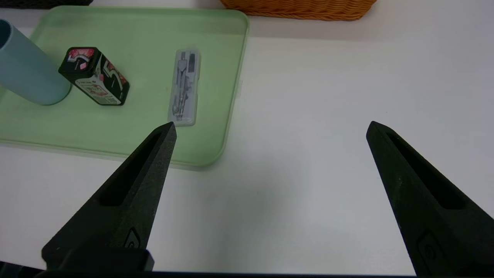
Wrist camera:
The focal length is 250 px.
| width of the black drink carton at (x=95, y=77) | 5 centimeters |
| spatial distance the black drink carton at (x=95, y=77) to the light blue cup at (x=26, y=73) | 10 centimeters |
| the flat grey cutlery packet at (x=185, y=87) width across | 4 centimeters |
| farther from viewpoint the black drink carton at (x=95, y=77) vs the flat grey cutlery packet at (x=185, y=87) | The flat grey cutlery packet |
